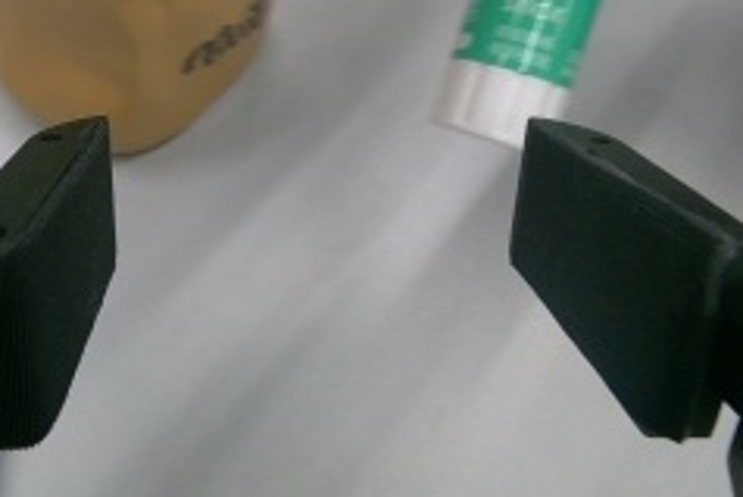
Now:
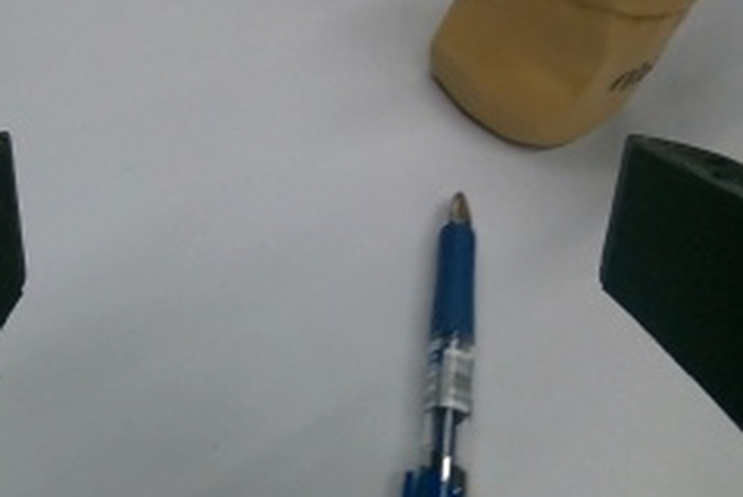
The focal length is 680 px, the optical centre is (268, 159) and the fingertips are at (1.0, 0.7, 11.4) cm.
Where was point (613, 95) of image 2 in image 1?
[199, 74]
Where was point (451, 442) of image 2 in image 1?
out of view
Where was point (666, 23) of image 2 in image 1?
out of view
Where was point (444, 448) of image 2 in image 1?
out of view
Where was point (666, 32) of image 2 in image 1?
out of view
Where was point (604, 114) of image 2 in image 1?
[202, 94]
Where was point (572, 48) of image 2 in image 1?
[96, 38]
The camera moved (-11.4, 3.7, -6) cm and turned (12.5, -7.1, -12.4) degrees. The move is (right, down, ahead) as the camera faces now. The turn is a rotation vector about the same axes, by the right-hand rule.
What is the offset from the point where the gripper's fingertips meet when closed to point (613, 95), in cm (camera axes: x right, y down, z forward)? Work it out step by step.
Match in image 1: (199, 74)
Lens distortion: small
With the camera's turn undone = (199, 74) rotated by (-12.5, 7.1, 12.4) degrees = (287, 218)
Shift in x = 287 − 613 = -326 px
Pixels from centre = 287 − 268 = 19 px
Depth = (focal length × move right − pixels from centre × move ahead) / shift = (680 × (-11.4) − 19 × (-6)) / (-326) = (-7752 − (-114)) / (-326) = -7638 / (-326) = 23.4 cm
Right of the camera = (x − centre x) × depth / focal length = (613 − 268) × 23.4 / 680 = 11.9 cm
Down from the camera = (y − centre y) × depth / focal length = (95 − 159) × 23.4 / 680 = -2.2 cm
Offset = (right, down, depth) − fingertips = (11.9, -2.2, 23.4) − (1.0, 0.7, 11.4) = (10.9, -2.9, 12.0) cm
Between the fingers? no
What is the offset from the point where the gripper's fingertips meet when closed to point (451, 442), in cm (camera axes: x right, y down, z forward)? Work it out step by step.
Match in image 1: out of view, so can't triangulate
Depth by eye ≈ 16.3 cm
Right of the camera = (x − centre x) × depth / focal length = (451 − 268) × 16.3 / 680 = 4.4 cm
Down from the camera = (y − centre y) × depth / focal length = (442 − 159) × 16.3 / 680 = 6.8 cm
Offset = (right, down, depth) − fingertips = (4.4, 6.8, 16.3) − (1.0, 0.7, 11.4) = (3.4, 6.1, 4.9) cm
Between the fingers? no
